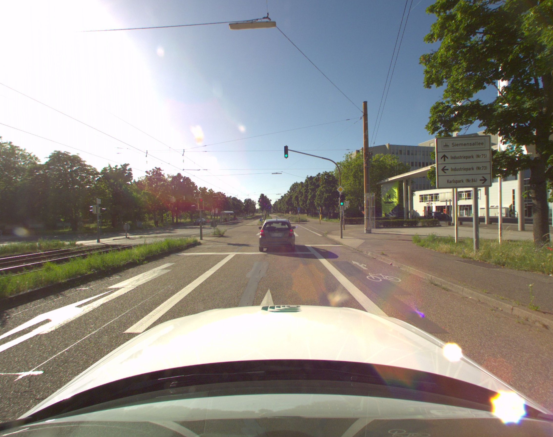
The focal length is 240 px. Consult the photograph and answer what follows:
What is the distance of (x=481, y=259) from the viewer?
775cm

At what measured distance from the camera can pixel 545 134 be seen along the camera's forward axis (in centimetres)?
879

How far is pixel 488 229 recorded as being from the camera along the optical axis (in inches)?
918

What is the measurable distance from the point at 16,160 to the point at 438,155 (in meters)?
64.1

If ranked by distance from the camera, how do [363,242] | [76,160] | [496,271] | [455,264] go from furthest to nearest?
[76,160] > [363,242] > [455,264] > [496,271]

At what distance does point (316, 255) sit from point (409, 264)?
3.60m

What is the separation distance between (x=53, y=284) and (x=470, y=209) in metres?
79.7

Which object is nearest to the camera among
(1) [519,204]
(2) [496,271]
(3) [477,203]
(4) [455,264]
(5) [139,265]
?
(2) [496,271]

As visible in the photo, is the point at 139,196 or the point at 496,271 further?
the point at 139,196

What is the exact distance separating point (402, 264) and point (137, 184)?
48.8 meters

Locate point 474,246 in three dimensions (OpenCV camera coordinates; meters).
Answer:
(10.73, 1.46, 12.85)

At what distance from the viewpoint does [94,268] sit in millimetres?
6727

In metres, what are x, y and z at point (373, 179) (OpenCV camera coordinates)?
(22.00, -8.68, 53.35)

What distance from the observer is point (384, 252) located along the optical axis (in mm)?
9466

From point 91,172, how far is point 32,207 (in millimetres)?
9428

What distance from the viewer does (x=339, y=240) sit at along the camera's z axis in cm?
1578

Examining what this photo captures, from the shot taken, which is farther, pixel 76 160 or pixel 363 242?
pixel 76 160

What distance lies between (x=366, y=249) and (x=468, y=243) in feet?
24.8

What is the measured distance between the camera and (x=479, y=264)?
7.09m

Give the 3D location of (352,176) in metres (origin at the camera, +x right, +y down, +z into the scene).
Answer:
(17.10, -9.41, 53.22)

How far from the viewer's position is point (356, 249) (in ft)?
37.9

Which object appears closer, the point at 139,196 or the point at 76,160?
the point at 76,160

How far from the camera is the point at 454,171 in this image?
8380mm
